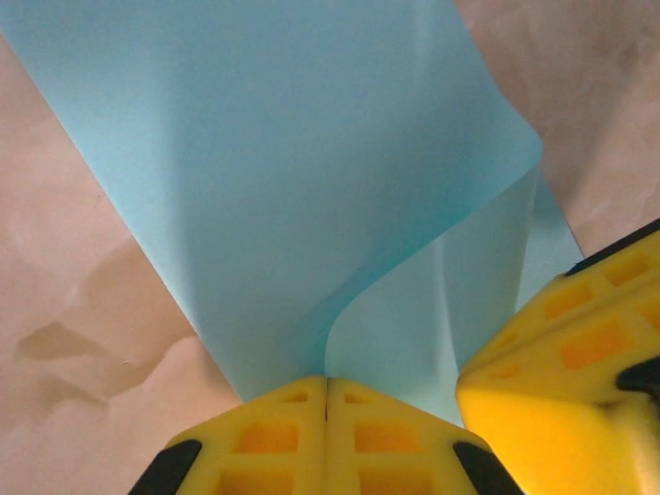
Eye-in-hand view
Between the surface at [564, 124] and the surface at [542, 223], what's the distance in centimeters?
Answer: Roughly 3 centimeters.
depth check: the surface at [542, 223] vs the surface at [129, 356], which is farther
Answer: The surface at [542, 223].
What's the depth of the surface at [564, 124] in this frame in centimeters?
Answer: Roughly 11 centimeters.
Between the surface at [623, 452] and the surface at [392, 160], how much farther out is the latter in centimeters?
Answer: Roughly 5 centimeters.
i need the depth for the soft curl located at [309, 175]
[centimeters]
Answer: Roughly 10 centimeters.
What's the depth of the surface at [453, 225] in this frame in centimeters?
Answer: Roughly 10 centimeters.
